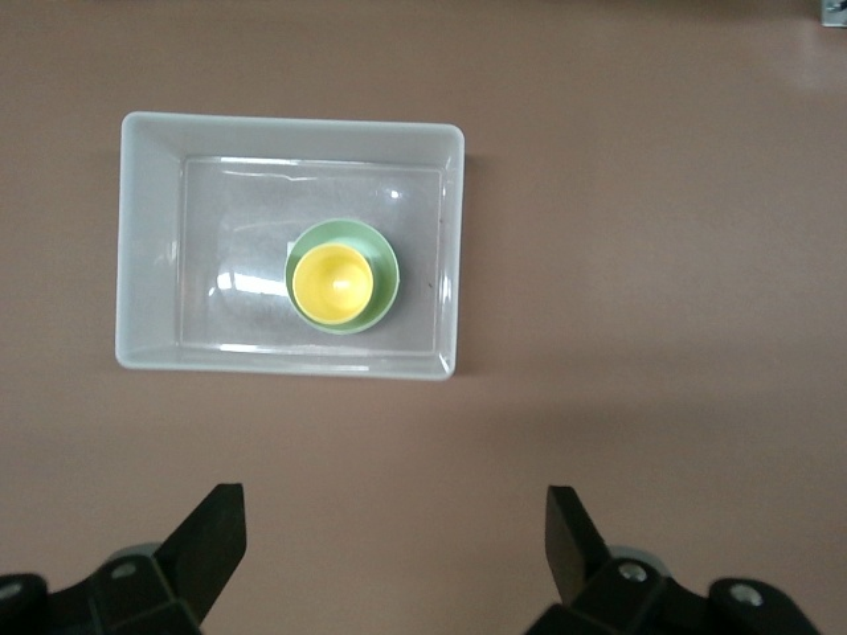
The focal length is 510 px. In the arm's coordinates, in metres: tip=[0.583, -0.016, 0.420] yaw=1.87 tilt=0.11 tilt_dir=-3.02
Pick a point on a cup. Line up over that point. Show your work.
Cup: pixel (332, 282)
Where the gripper would land: (412, 386)
Error right in the picture ≈ -0.076 m
Error up in the picture ≈ 0.111 m
Picture right, in the arm's axes = (cos(yaw), sin(yaw)) = (cos(1.87), sin(1.87)) = (-0.295, 0.956)
Picture up, in the arm's axes = (-sin(yaw), cos(yaw)) = (-0.956, -0.295)
Move = error right · picture right + error up · picture up = -0.076 · (-0.295, 0.956) + 0.111 · (-0.956, -0.295) = (-0.084, -0.105) m
New position = tip + move = (0.583, -0.016) + (-0.084, -0.105) = (0.499, -0.121) m
Length of the move = √((-0.084)² + (-0.105)²) = 0.134 m
Already lined up (within 0.02 m)? 0.134 ≥ 0.02, so no
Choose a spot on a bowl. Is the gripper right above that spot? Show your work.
Bowl: pixel (381, 273)
Where the gripper would land: (412, 386)
Error right in the picture ≈ -0.030 m
Error up in the picture ≈ 0.126 m
Picture right, in the arm's axes = (cos(yaw), sin(yaw)) = (cos(1.87), sin(1.87)) = (-0.295, 0.956)
Picture up, in the arm's axes = (-sin(yaw), cos(yaw)) = (-0.956, -0.295)
Move = error right · picture right + error up · picture up = -0.030 · (-0.295, 0.956) + 0.126 · (-0.956, -0.295) = (-0.112, -0.066) m
New position = tip + move = (0.583, -0.016) + (-0.112, -0.066) = (0.471, -0.082) m
Length of the move = √((-0.112)² + (-0.066)²) = 0.130 m
Lined up (within 0.02 m)? 0.130 ≥ 0.02, so no
